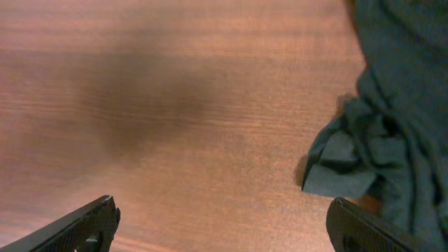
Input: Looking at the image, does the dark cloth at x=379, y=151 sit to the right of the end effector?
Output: yes
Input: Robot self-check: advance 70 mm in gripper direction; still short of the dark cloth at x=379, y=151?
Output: yes
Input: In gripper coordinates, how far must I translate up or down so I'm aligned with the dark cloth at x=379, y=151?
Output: 41 mm down
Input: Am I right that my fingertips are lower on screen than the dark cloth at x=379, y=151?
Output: yes
